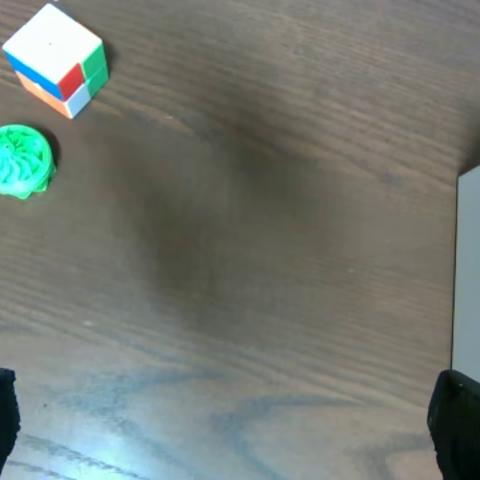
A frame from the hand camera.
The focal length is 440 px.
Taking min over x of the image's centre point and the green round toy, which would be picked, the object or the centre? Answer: The object.
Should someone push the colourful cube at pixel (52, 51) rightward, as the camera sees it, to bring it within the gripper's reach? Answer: Yes.
